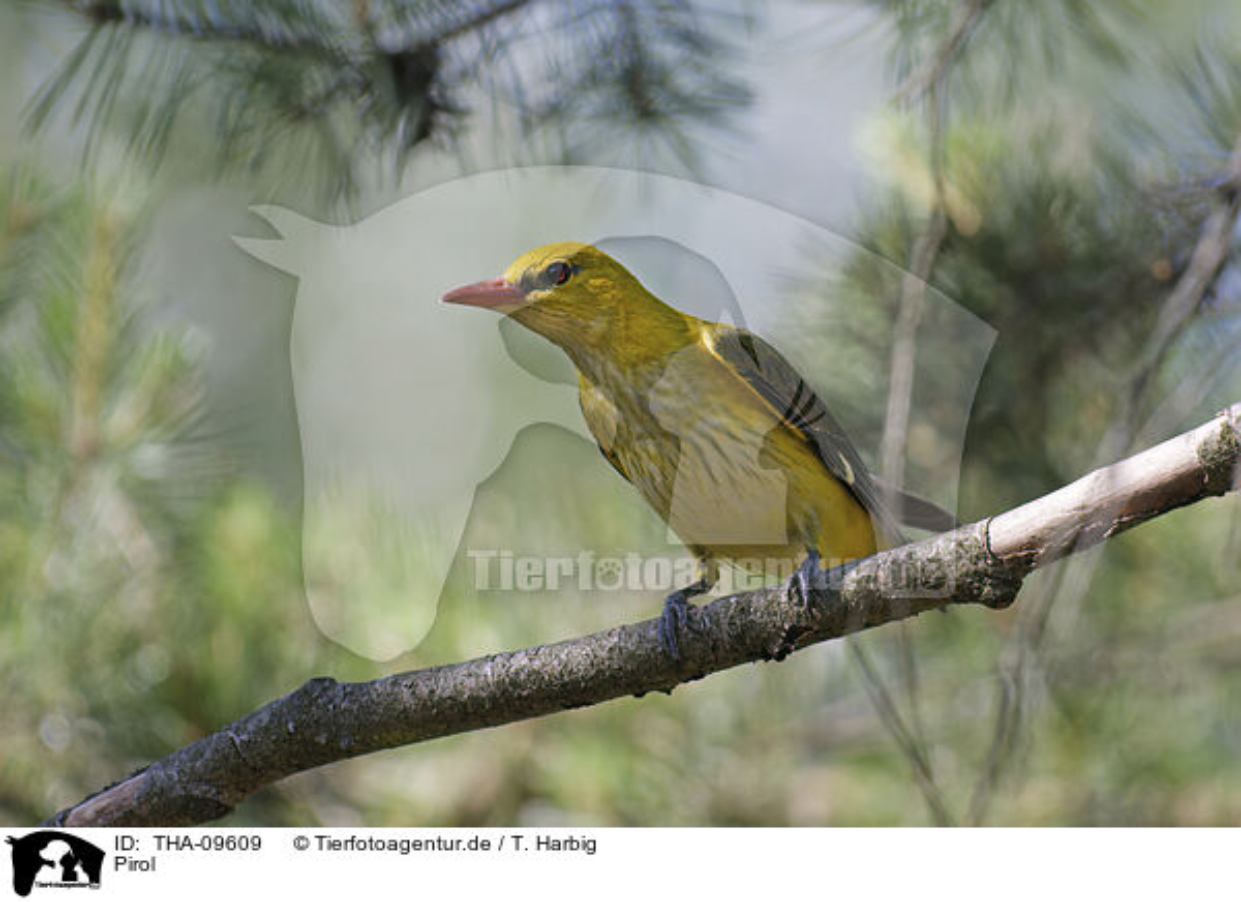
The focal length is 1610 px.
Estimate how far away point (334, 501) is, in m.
0.577
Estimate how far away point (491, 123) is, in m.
0.560
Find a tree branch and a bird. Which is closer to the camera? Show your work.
Tree branch: at (638, 644), depth: about 51.3 cm
Bird: at (704, 425), depth: about 61.6 cm
Compare the depths: 51.3 < 61.6
Answer: tree branch
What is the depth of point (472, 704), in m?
0.515
